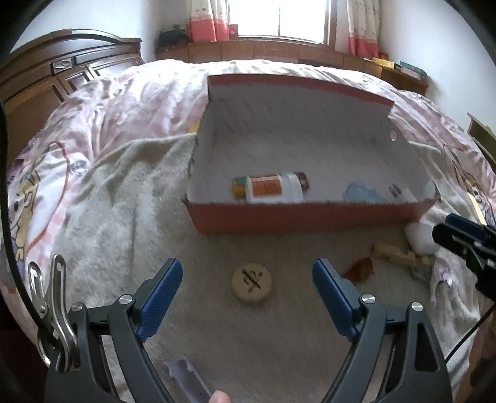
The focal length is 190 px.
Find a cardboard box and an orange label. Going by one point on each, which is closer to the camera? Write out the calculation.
Cardboard box: pixel (262, 123), depth ≈ 25.2 cm
Orange label: pixel (262, 185), depth ≈ 15.0 cm
Depths: 15.0 < 25.2
Closer to the camera: orange label
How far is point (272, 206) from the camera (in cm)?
13.3
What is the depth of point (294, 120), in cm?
24.7
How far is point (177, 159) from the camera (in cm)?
23.3
